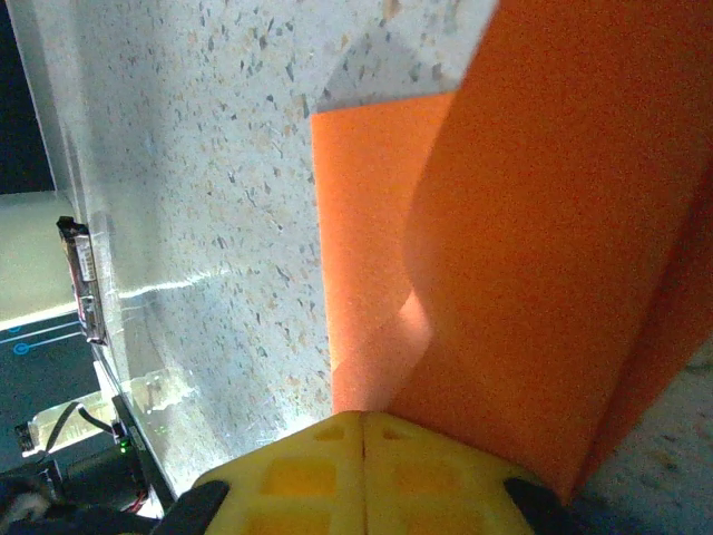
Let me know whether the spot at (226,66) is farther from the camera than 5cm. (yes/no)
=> yes
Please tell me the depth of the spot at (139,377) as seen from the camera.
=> 36.3cm
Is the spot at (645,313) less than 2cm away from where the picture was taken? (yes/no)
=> no
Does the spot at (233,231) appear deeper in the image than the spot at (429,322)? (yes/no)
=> yes
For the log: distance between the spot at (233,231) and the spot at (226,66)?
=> 4.6cm
